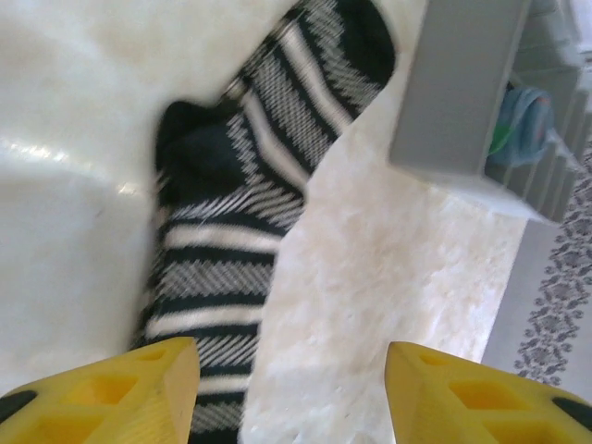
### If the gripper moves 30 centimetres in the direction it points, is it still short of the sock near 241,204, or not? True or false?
false

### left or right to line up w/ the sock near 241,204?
left

